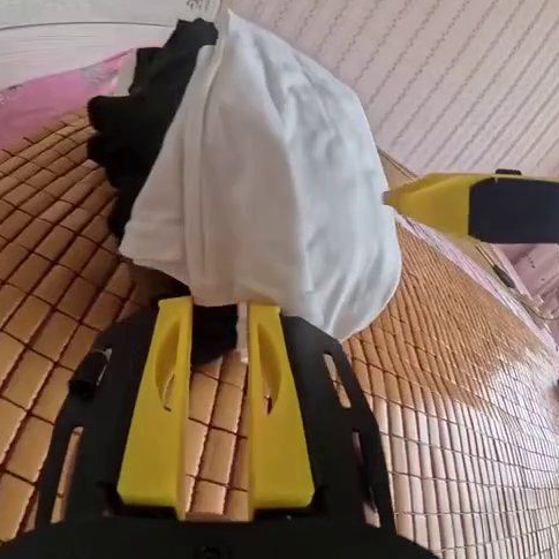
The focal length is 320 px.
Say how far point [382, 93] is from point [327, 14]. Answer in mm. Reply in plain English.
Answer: The segment joining point [382, 93] and point [327, 14] has a length of 514 mm.
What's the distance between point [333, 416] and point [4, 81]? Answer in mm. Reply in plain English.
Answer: The real-world distance between point [333, 416] and point [4, 81] is approximately 663 mm.
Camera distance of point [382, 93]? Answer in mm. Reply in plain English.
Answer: The depth of point [382, 93] is 1608 mm.
